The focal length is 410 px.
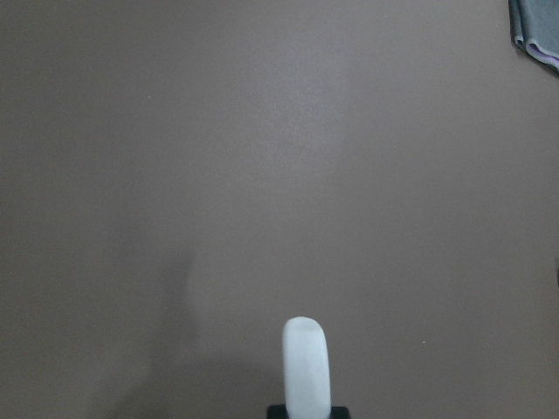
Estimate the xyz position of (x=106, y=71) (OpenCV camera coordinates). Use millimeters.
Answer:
(-106, -87, 250)

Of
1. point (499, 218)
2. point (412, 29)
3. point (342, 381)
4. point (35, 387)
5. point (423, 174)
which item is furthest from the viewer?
point (412, 29)

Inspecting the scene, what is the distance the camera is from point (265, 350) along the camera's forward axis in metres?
0.24

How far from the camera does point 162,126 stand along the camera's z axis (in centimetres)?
25.4

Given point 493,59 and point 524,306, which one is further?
point 493,59

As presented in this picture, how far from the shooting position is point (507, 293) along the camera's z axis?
1.113 feet

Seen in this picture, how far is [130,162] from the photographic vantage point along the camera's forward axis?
0.24 metres

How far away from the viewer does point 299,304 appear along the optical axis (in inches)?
10.19

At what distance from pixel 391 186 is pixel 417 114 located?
0.08 m

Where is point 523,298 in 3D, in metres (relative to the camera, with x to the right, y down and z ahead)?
(0.208, 0.074, 0.345)

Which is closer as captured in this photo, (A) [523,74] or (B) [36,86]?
(B) [36,86]

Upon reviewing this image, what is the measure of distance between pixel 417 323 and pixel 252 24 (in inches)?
9.97

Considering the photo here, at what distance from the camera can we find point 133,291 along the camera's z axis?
0.722ft

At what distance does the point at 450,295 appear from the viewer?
1.025 ft

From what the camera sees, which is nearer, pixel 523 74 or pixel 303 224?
pixel 303 224

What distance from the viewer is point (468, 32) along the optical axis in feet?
1.40

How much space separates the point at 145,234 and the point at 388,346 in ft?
0.58

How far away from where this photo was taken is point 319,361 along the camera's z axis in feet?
0.43

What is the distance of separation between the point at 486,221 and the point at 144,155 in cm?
28.7

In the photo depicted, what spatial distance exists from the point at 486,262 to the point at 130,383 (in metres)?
0.29

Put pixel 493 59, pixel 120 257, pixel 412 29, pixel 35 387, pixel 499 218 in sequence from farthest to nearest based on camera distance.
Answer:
pixel 493 59 → pixel 412 29 → pixel 499 218 → pixel 120 257 → pixel 35 387

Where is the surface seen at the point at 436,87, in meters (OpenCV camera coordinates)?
(0.146, -0.116, 0.379)

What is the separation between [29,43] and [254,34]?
0.15 metres
